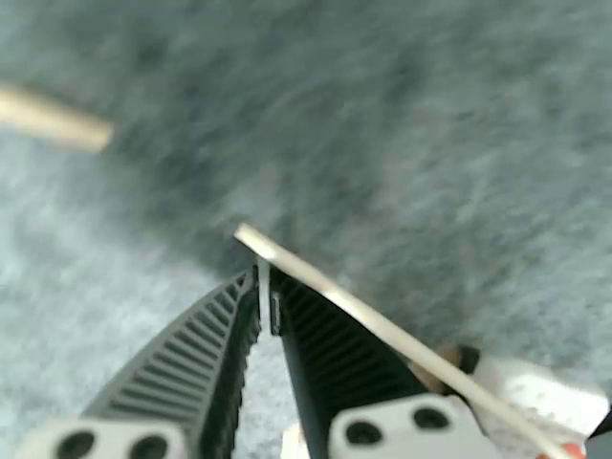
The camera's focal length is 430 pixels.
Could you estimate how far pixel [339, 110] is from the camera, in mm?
around 99 mm
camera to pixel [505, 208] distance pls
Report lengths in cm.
around 12.2 cm
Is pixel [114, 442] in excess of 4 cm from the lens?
yes
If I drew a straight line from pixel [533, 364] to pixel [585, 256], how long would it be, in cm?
around 4.3 cm
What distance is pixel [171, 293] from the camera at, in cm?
around 12.3 cm
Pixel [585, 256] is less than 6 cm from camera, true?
no
